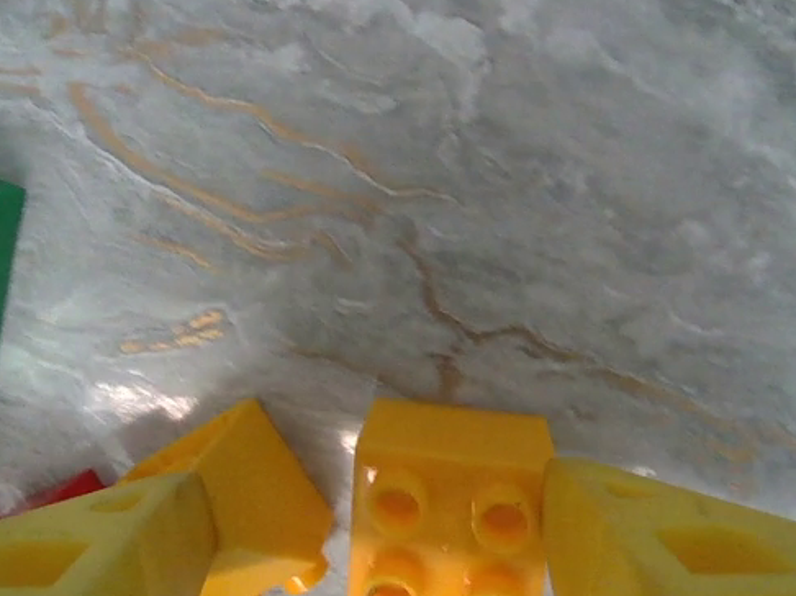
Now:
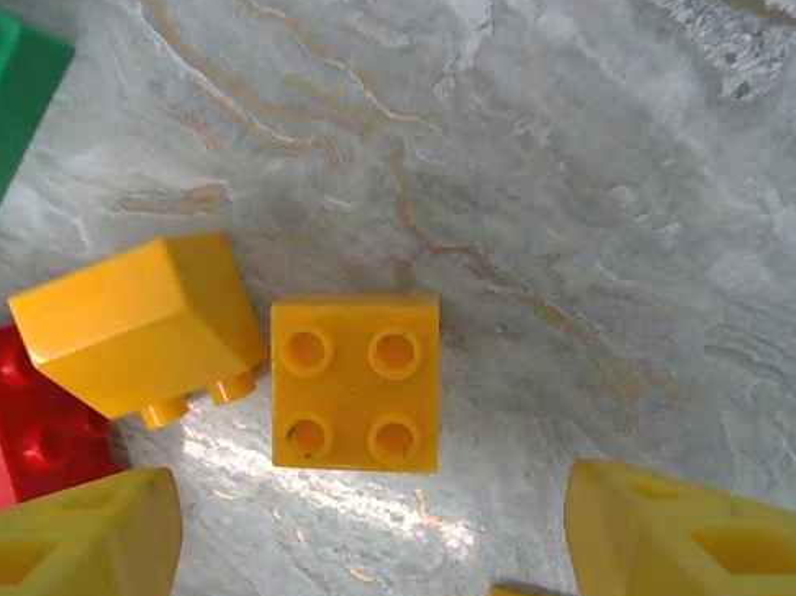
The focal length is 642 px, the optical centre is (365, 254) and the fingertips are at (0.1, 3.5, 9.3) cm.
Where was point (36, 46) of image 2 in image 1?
out of view
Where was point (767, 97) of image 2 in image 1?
out of view
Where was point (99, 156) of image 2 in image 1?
[81, 301]
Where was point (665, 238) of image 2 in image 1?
[754, 272]
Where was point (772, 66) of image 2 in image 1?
out of view
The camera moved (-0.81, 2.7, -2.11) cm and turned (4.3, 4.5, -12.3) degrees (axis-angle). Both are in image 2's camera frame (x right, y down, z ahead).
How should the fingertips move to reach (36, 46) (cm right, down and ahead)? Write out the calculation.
In image 1: out of view, so can't triangulate
Estimated depth ≈ 12.8 cm
Right of the camera = (x - centre x) × depth / focal length = (36 - 365) × 12.8 / 642 = -6.6 cm
Down from the camera = (y - centre y) × depth / focal length = (46 - 254) × 12.8 / 642 = -4.1 cm
Offset = (right, down, depth) - fingertips = (-6.6, -4.1, 12.8) - (0.1, 3.5, 9.3) = (-6.7, -7.6, 3.5) cm
Is that point where the fingertips would close? no
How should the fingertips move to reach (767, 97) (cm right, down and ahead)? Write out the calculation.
In image 1: out of view, so can't triangulate
Estimated depth ≈ 12.5 cm
Right of the camera = (x - centre x) × depth / focal length = (767 - 365) × 12.5 / 642 = 7.8 cm
Down from the camera = (y - centre y) × depth / focal length = (97 - 254) × 12.5 / 642 = -3.1 cm
Offset = (right, down, depth) - fingertips = (7.8, -3.1, 12.5) - (0.1, 3.5, 9.3) = (7.7, -6.6, 3.2) cm
Is that point where the fingertips would close? no
